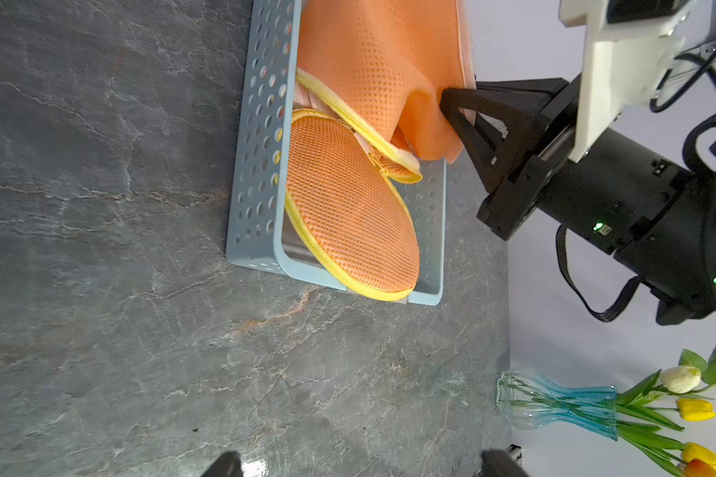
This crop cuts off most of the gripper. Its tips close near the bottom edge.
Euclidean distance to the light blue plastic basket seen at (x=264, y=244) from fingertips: 0.15 m.
